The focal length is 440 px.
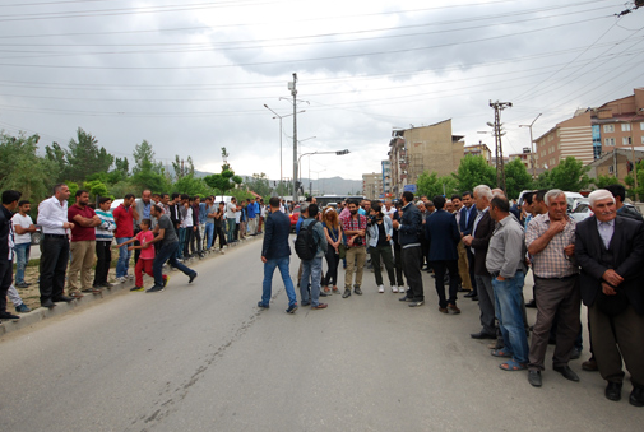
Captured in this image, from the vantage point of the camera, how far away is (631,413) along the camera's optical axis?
3.99 meters

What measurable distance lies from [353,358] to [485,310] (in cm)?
215

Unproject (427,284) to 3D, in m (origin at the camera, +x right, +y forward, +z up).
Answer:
(2.56, 10.71, -1.64)

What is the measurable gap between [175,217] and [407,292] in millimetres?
8016

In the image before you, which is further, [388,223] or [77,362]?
[388,223]

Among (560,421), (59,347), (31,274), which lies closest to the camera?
(560,421)

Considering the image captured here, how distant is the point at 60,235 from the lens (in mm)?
8003

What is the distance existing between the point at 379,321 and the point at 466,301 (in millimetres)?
2467

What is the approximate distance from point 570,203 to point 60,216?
67.7 feet

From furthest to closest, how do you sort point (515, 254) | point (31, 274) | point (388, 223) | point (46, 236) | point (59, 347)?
point (31, 274)
point (388, 223)
point (46, 236)
point (59, 347)
point (515, 254)

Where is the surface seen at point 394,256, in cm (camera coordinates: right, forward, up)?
(176, 1070, -96)

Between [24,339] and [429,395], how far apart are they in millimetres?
5752

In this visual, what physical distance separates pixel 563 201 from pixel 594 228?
45cm

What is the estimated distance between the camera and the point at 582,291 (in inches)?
177

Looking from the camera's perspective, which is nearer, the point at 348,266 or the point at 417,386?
the point at 417,386

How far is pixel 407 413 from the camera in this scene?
3.95 m

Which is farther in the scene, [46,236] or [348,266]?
[348,266]

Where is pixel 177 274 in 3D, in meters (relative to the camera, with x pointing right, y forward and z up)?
(-4.03, 12.52, -1.61)

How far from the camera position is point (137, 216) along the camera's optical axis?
12.2 m

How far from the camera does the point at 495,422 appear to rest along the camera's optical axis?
150 inches

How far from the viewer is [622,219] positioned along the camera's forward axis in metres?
4.21

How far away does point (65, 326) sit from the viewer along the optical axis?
721 centimetres

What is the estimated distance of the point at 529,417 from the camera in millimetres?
3923
